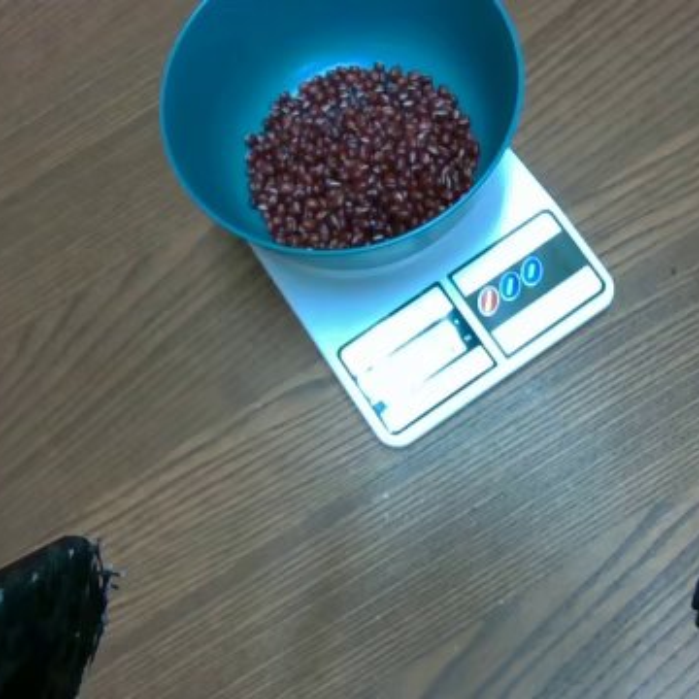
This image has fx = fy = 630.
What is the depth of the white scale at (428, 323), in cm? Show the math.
Actual span ≈ 15.4 cm
Opposite edges: (321, 353), (552, 199)
Span in pixels = sqrt((552 - 321)^2 + (353 - 199)^2) = 278 px
Distance from the camera = focal length * actual span / span in pixels = 630 * 15.4 / 278 = 34.9 cm
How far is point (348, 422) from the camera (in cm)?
35.4
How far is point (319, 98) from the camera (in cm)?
35.4
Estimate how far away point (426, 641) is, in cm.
32.4
